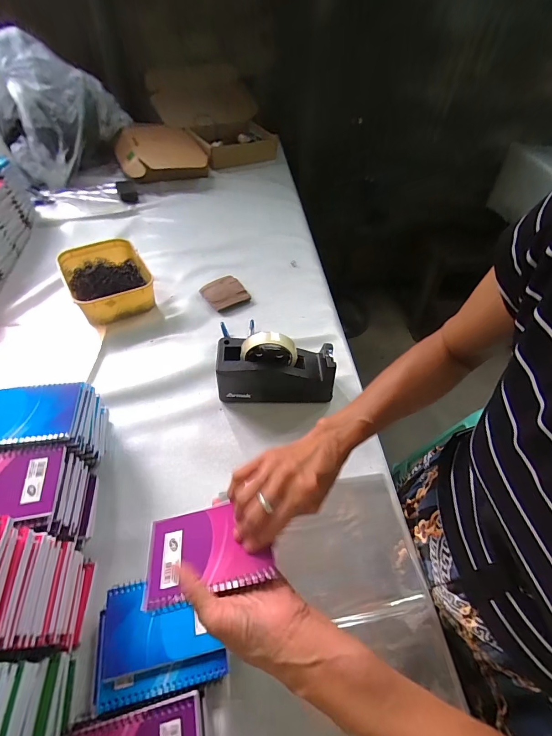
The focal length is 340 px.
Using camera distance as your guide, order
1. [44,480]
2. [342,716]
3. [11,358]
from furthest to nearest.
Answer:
1. [11,358]
2. [44,480]
3. [342,716]

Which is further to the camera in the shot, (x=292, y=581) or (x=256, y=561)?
(x=292, y=581)

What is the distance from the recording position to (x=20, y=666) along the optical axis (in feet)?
0.90

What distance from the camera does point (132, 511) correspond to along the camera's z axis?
1.569 feet

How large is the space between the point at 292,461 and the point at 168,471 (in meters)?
0.28

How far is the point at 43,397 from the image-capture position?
1.460ft

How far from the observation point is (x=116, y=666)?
353 millimetres

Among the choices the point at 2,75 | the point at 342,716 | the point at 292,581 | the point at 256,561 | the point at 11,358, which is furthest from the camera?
the point at 2,75

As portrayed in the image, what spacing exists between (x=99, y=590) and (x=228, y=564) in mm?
225

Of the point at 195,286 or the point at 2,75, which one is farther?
the point at 2,75

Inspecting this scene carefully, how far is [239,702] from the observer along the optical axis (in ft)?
1.18

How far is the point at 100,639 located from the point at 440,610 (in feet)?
1.31

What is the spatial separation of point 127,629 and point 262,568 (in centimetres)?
20.0

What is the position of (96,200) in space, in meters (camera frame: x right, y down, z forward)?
(-0.548, -0.509, 1.023)

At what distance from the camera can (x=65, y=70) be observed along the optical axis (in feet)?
3.43

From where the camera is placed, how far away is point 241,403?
0.60 m

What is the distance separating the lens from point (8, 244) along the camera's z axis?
82.2cm

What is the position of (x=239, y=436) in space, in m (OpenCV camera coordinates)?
(-0.061, 0.114, 0.564)

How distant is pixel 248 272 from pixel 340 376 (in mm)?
391

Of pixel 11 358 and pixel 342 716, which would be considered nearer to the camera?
pixel 342 716

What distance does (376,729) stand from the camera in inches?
9.10

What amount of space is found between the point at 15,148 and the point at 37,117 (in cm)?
11.6

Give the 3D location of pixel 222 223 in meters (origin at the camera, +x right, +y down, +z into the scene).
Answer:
(-0.156, -0.422, 0.979)
